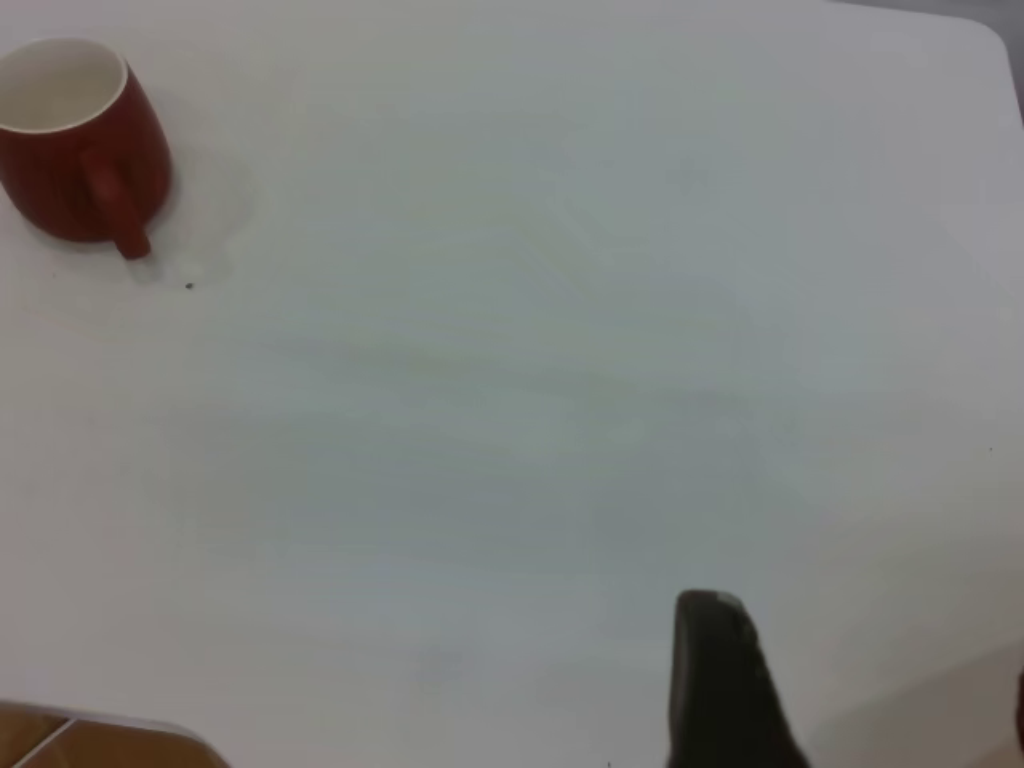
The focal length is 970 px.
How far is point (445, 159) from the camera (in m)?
0.610
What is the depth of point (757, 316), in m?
0.555
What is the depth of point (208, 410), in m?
0.517
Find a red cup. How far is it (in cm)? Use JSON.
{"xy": [84, 144], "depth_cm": 51.1}
